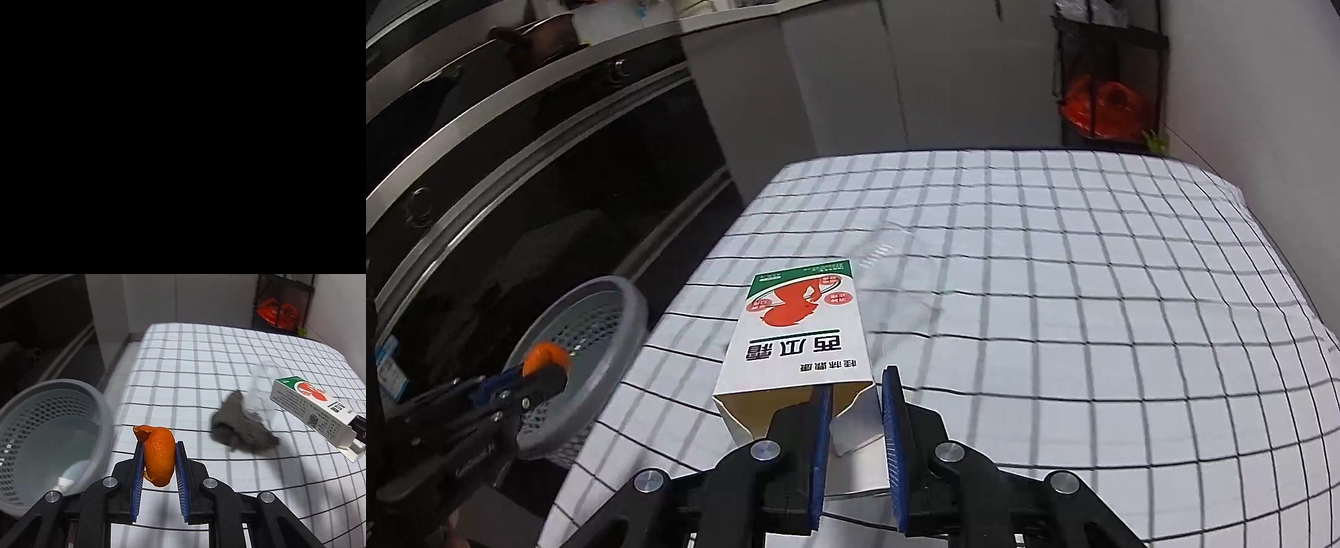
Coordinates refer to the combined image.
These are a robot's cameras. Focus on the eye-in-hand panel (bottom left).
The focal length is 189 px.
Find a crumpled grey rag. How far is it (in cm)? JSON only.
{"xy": [242, 426], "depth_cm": 22.6}
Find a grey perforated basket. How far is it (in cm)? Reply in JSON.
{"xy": [42, 439], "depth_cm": 38.2}
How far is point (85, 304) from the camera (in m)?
0.688
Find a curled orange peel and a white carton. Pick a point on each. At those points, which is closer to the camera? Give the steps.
Curled orange peel: at (158, 458), depth ~ 10.4 cm
White carton: at (317, 414), depth ~ 12.6 cm
Compare the depths: 10.4 < 12.6
Closer to the camera: curled orange peel
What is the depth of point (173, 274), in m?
1.007
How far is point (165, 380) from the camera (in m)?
0.355
